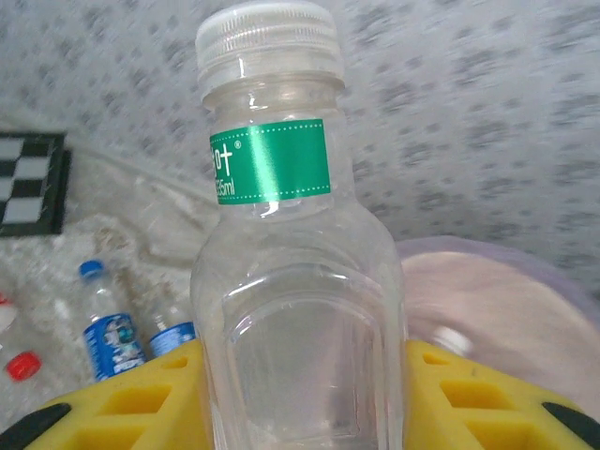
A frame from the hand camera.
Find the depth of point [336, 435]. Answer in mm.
84 mm
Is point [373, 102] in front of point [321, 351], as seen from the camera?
nope
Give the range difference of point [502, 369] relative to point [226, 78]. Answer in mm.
277 mm
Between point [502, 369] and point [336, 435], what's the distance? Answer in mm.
355 mm
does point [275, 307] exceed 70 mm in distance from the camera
yep
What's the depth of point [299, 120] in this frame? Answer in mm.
89 mm
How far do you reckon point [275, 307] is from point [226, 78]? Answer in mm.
56 mm
